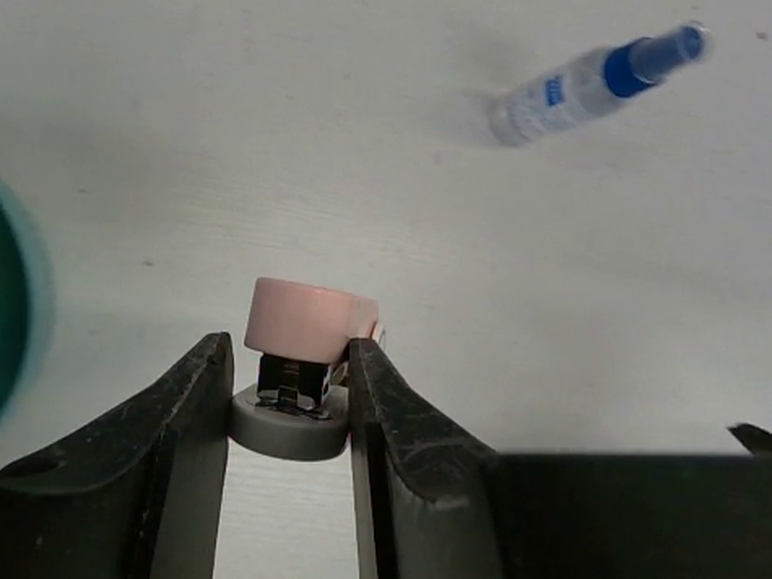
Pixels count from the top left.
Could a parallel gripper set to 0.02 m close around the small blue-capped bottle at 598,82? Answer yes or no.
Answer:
No.
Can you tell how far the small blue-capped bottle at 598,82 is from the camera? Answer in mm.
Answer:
285 mm.
